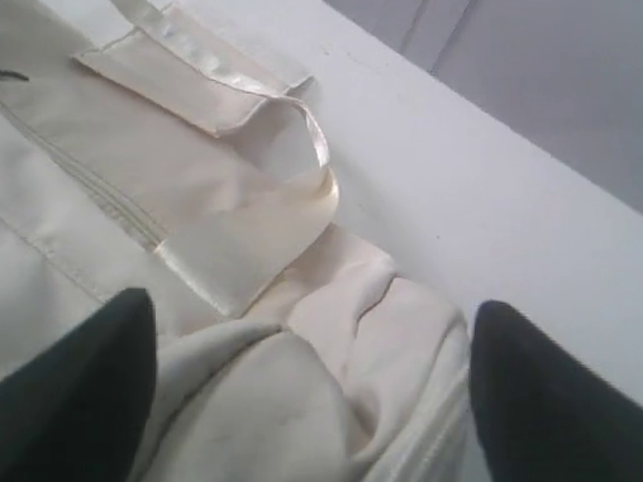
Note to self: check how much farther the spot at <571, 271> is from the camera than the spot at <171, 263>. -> approximately 0.154 m
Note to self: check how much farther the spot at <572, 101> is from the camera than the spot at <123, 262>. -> approximately 0.576 m
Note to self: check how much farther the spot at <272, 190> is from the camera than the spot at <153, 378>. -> approximately 0.237 m
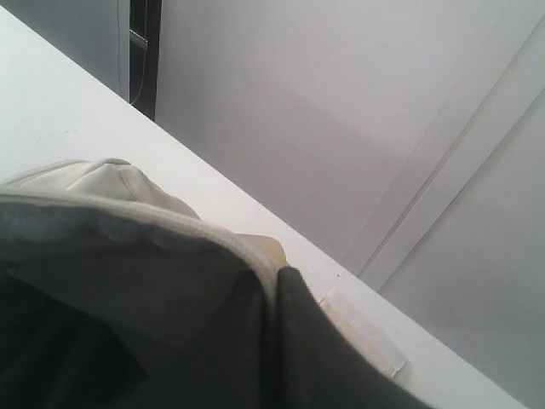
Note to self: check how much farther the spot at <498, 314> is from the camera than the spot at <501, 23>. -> approximately 0.203 m
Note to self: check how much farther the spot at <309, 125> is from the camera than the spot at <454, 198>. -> approximately 0.151 m
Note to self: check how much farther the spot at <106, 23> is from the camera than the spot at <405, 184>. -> approximately 0.227 m
